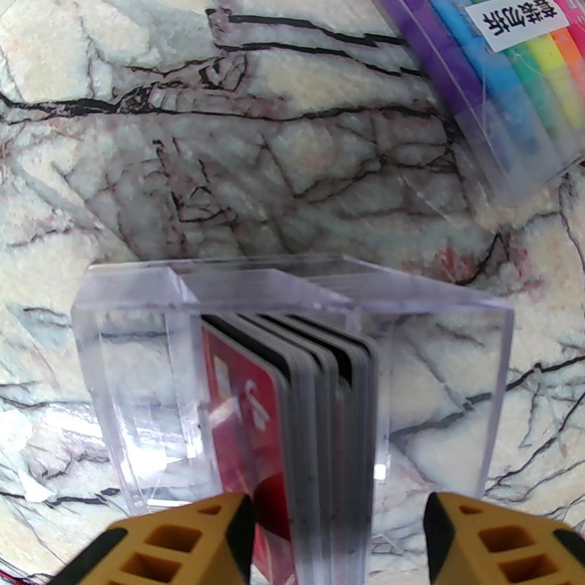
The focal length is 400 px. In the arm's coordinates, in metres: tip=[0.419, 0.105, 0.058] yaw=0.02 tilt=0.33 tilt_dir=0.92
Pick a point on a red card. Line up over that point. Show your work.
Red card: pixel (252, 461)
Going straight down, the gripper lands at: (353, 481)
Gap right in the image: about -0.024 m
Gap up in the image: about 0.009 m
Image right, in the arm's axes = (cos(yaw), sin(yaw)) = (cos(0.02), sin(0.02)) = (1.000, 0.020)
Image up, in the arm's axes = (-sin(yaw), cos(yaw)) = (-0.020, 1.000)
Move = gap right * image right + gap up * image up = -0.024 * (1.000, 0.020) + 0.009 * (-0.020, 1.000) = (-0.024, 0.009) m
Target = tip + move = (0.419, 0.105) + (-0.024, 0.009) = (0.395, 0.114) m
Length of the move = sqrt((-0.024)^2 + 0.009^2) = 0.026 m
Lined up before moving (within 0.02 m)? 0.026 >= 0.02, so no
